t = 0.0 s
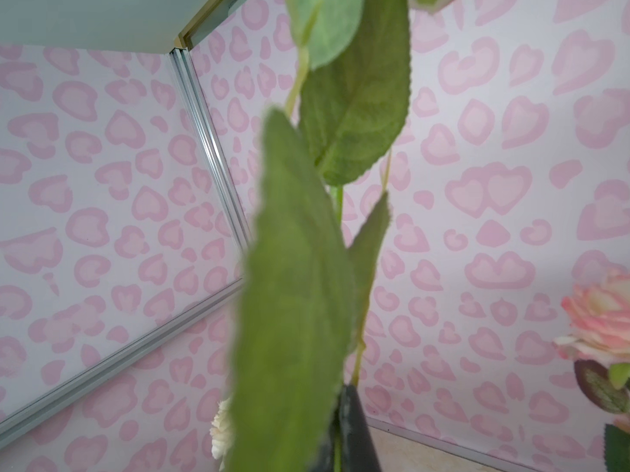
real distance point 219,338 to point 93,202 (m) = 0.395
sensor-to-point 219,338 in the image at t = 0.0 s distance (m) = 0.762
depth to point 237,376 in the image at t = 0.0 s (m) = 0.061
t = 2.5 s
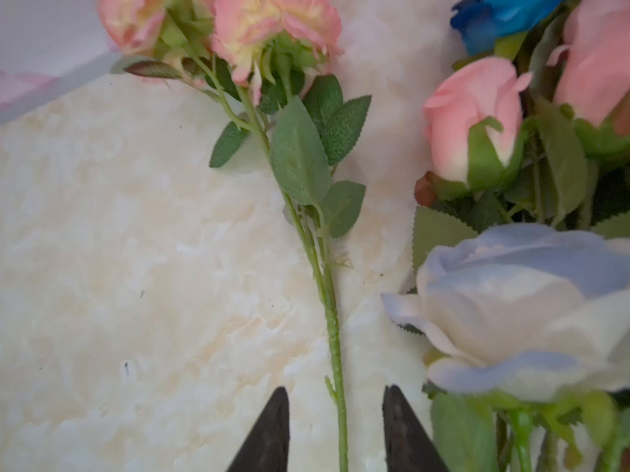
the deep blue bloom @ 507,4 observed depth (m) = 0.132
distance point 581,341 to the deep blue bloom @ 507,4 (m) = 0.143
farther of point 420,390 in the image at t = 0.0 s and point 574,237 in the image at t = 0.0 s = point 420,390 in the image at t = 0.0 s
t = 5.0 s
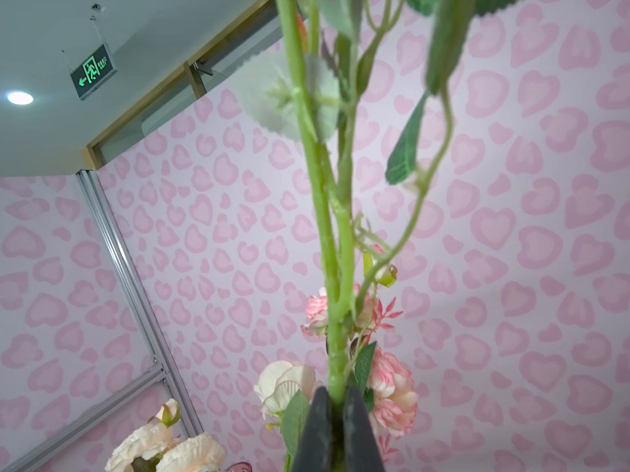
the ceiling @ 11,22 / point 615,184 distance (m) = 2.520
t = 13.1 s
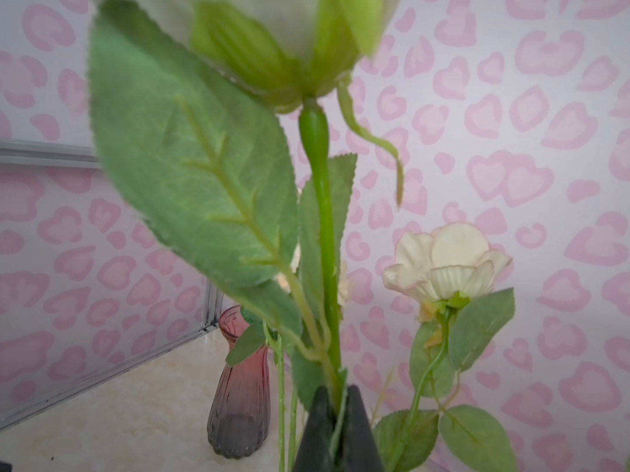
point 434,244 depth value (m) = 0.203
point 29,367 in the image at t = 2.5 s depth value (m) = 0.228
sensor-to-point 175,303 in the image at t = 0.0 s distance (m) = 0.692
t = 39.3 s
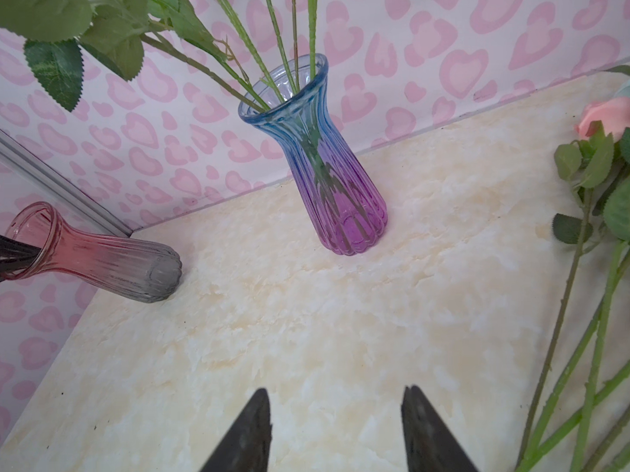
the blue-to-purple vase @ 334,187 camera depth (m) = 0.341
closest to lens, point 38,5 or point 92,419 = point 38,5
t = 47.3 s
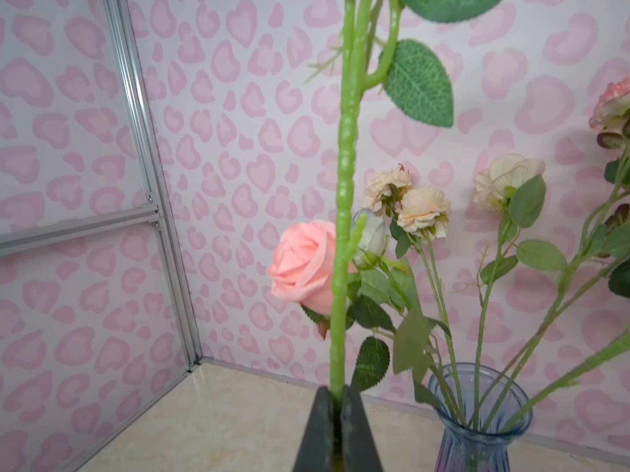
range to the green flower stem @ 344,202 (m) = 0.078
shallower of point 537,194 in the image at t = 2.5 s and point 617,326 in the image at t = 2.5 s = point 617,326 in the image at t = 2.5 s
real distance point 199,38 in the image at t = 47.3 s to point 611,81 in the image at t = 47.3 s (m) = 0.699
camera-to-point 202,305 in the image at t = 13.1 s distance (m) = 0.837
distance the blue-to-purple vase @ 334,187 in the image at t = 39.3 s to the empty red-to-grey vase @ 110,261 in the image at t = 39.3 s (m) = 0.370
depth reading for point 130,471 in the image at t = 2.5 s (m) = 0.200
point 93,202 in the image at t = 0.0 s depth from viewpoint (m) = 0.598
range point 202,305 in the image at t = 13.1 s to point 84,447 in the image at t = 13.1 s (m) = 0.392
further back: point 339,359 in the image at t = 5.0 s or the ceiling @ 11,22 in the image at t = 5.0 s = ceiling @ 11,22 in the image at t = 5.0 s
